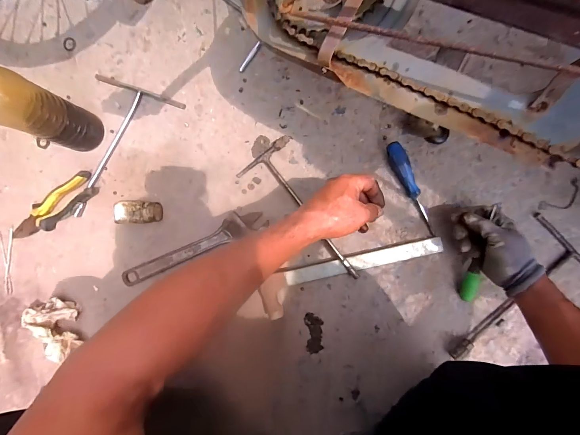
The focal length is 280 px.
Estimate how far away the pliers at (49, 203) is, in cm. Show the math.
Edges: (12, 234), (91, 175)
Real size parallel to the image plane ≈ 18.4 cm
Size in pixels = √((91 − 12)² + (234 − 175)²) = 99 px
Distance from the camera = focal length × real size / size in pixels = 280 × 18.4 / 99 = 52.0 cm
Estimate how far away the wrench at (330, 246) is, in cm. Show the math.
Edges: (239, 171), (359, 276)
Real size parallel to the image plane ≈ 28.6 cm
Size in pixels = √((359 − 239)² + (276 − 171)²) = 159 px
Distance from the camera = focal length × real size / size in pixels = 280 × 28.6 / 159 = 50.4 cm
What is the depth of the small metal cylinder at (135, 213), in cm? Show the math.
Edges: (113, 211), (163, 211)
Real size parallel to the image plane ≈ 9.1 cm
Size in pixels = 163 − 113 = 50 px
Distance from the camera = focal length × real size / size in pixels = 280 × 9.1 / 50 = 51.0 cm
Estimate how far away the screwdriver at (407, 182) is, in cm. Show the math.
Edges: (398, 142), (431, 236)
Real size parallel to the image plane ≈ 17.7 cm
Size in pixels = √((431 − 398)² + (236 − 142)²) = 100 px
Distance from the camera = focal length × real size / size in pixels = 280 × 17.7 / 100 = 49.6 cm
